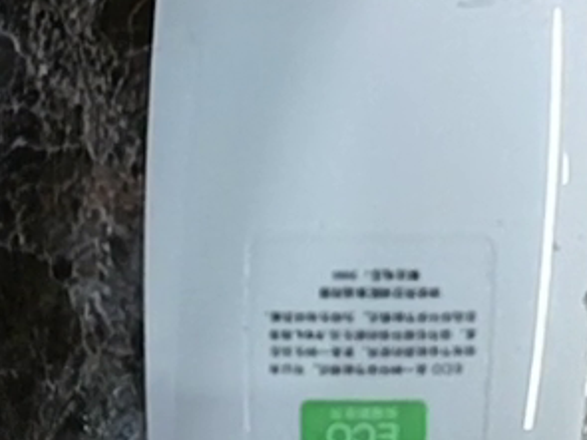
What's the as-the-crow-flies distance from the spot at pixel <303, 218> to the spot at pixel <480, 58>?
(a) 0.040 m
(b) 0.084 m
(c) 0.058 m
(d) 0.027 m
d
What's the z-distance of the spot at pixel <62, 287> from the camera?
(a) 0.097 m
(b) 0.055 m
a
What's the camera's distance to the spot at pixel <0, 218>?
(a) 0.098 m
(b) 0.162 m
a
